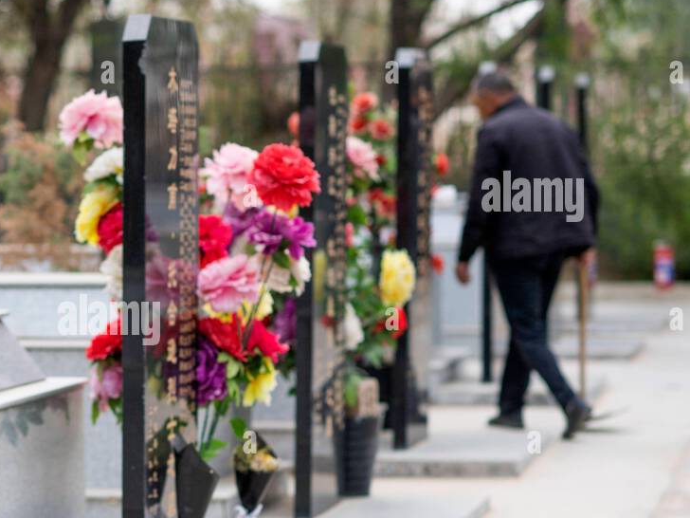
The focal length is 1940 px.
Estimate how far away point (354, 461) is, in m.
8.875
